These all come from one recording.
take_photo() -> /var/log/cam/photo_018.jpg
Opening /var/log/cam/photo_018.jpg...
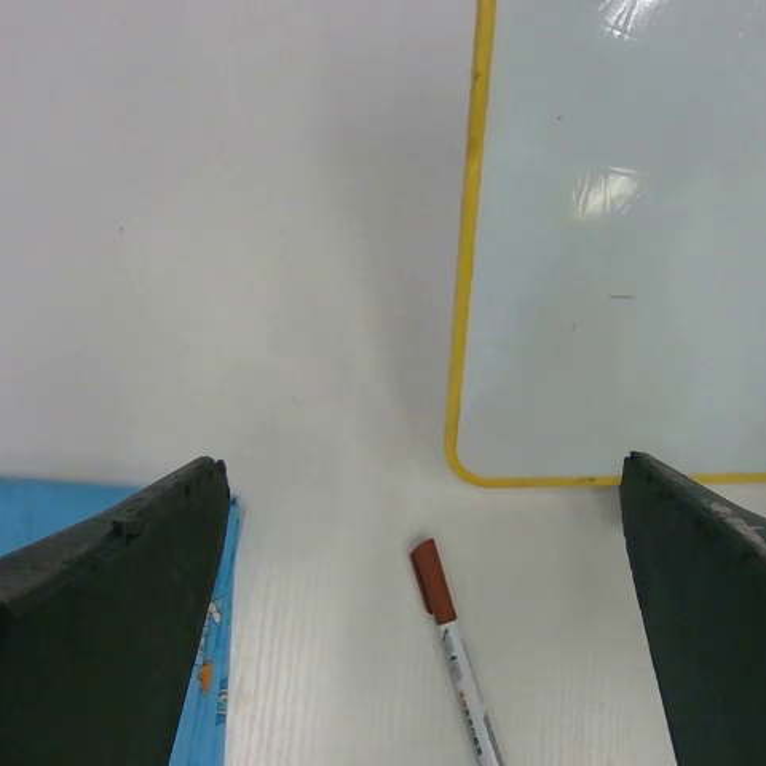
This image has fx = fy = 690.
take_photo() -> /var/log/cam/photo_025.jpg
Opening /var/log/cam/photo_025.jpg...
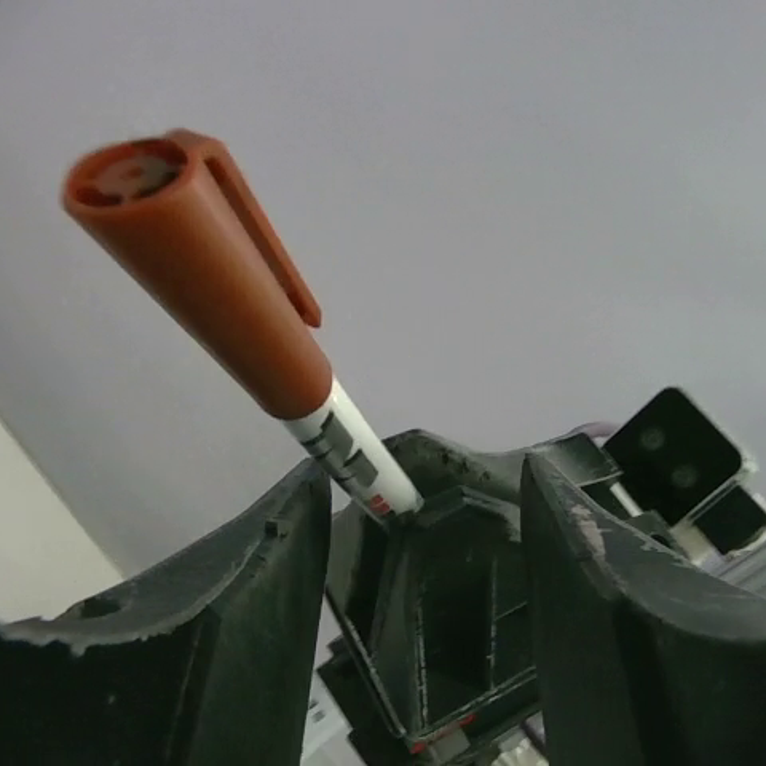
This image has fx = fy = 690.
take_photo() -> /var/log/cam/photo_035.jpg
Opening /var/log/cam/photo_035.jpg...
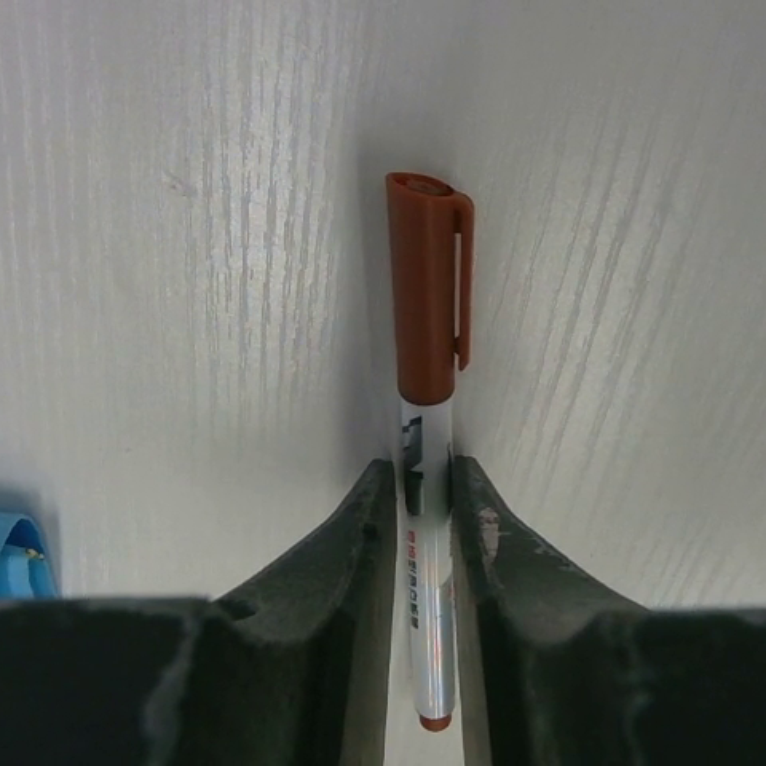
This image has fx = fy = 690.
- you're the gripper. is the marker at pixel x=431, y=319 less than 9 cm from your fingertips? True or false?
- True.
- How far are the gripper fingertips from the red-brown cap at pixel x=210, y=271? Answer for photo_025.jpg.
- Measured from the fingertips, the red-brown cap at pixel x=210, y=271 is 9.0 cm away.
